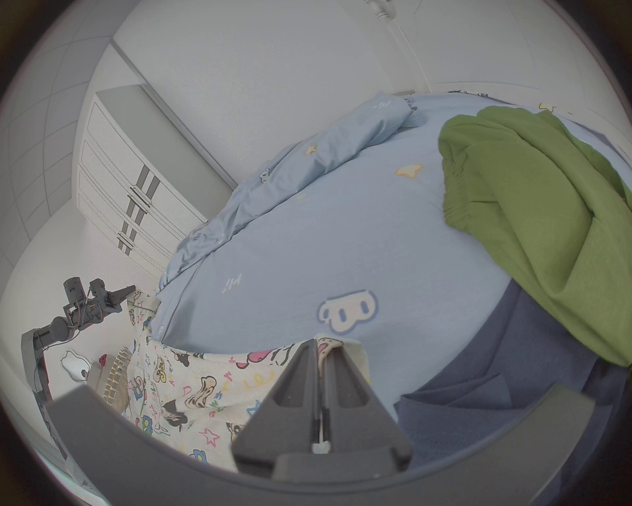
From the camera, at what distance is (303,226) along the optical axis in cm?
26.5

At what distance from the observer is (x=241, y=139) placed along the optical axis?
46.45 inches

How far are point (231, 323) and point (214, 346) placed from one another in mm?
42

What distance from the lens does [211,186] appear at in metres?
1.258

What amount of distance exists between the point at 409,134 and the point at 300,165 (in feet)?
0.845

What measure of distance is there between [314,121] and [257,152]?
20.82 inches

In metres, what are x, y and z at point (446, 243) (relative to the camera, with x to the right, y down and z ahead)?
(0.105, -0.007, 0.117)

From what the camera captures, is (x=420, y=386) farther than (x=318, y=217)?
No

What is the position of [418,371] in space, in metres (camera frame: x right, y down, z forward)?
(0.061, 0.070, 0.079)

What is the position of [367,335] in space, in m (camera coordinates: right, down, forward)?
(0.037, 0.059, 0.112)

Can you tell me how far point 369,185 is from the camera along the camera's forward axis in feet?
0.769

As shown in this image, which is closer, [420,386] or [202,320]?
[420,386]

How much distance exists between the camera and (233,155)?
4.166 ft

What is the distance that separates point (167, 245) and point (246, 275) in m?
1.673

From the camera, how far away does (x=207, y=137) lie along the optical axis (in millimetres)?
1124

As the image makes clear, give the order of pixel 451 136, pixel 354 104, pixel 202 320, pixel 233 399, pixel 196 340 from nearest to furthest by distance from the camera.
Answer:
1. pixel 451 136
2. pixel 233 399
3. pixel 196 340
4. pixel 202 320
5. pixel 354 104

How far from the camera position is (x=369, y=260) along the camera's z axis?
15.3 cm

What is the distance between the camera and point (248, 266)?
0.291 meters

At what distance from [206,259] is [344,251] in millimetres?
531

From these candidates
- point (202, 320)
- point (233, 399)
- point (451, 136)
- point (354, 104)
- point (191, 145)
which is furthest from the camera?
point (191, 145)

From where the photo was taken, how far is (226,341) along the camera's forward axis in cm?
18.9

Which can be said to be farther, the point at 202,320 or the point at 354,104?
the point at 354,104

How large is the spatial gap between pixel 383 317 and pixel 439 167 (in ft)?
0.632
